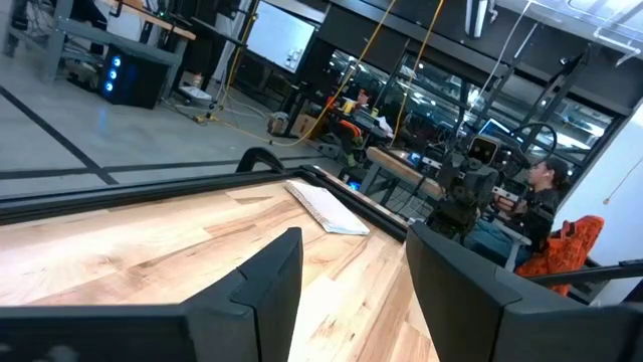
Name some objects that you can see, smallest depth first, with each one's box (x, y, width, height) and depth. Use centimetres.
- wooden workbench: [0, 182, 437, 180]; 45.6 cm
- office chair: [235, 147, 50, 27]; 74.0 cm
- black computer tower: [98, 45, 71, 64]; 298.0 cm
- large display screen: [247, 1, 67, 71]; 467.3 cm
- cardboard box: [291, 114, 37, 26]; 495.5 cm

